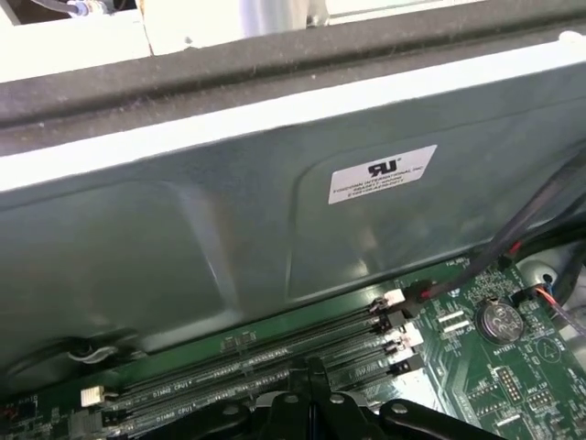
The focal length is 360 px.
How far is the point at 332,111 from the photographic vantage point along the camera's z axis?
0.06 m

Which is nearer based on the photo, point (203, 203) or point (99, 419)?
point (203, 203)

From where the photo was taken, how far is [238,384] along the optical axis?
0.558ft

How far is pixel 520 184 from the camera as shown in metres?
0.14

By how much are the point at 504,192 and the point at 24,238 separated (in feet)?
0.53

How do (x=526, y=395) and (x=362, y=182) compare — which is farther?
(x=526, y=395)

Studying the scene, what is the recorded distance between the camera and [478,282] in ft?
0.66

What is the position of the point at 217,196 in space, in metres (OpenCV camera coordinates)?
(-0.018, -0.006, 0.084)

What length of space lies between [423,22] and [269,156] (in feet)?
0.12

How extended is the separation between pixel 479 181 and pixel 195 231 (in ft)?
0.32

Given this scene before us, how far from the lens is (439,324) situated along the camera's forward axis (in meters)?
0.19

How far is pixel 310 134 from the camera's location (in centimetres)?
7.4

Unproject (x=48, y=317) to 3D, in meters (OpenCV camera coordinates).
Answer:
(-0.079, 0.030, 0.115)

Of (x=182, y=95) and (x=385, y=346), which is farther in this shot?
(x=385, y=346)

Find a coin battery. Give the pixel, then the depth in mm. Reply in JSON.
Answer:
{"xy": [499, 319], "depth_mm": 186}

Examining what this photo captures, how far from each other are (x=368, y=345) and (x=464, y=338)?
0.05m

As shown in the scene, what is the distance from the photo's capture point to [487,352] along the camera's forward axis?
18.4cm

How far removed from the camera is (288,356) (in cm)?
17.7

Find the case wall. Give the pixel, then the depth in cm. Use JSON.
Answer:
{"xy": [276, 221], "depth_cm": 10.5}
